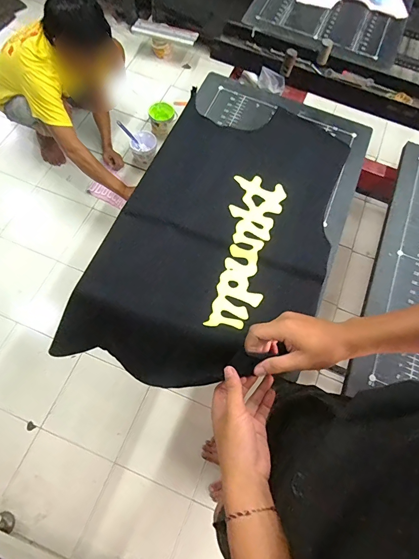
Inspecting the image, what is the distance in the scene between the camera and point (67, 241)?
161.1 centimetres

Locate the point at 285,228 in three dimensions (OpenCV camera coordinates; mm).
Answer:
(147, -98, 660)

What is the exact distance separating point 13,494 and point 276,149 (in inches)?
55.57

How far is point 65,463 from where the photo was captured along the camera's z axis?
1258mm

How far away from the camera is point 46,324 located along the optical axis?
149.8cm

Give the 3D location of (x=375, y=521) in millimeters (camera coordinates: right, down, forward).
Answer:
(157, 229, 322)

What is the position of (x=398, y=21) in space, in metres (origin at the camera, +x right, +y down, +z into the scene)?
(0.532, -0.726, 0.955)

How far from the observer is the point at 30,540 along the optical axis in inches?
46.30

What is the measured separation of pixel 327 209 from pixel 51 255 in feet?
4.378

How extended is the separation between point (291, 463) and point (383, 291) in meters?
0.363

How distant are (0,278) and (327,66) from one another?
1.523 m

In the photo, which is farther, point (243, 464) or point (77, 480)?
point (77, 480)

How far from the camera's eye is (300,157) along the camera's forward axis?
733 millimetres

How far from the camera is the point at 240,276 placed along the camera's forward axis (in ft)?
1.994

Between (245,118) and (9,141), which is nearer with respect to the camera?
(245,118)

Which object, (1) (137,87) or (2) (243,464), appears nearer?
(2) (243,464)

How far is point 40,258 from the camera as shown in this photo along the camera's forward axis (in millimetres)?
1591

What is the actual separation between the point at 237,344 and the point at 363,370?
0.710 feet

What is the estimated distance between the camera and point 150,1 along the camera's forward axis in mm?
2210

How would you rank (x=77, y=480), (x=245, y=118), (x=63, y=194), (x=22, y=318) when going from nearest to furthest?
(x=245, y=118) → (x=77, y=480) → (x=22, y=318) → (x=63, y=194)

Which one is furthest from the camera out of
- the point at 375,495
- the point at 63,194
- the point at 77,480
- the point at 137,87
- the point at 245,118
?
the point at 137,87

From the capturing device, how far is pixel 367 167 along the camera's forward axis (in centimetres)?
78.7

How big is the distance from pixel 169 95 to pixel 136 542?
7.422ft
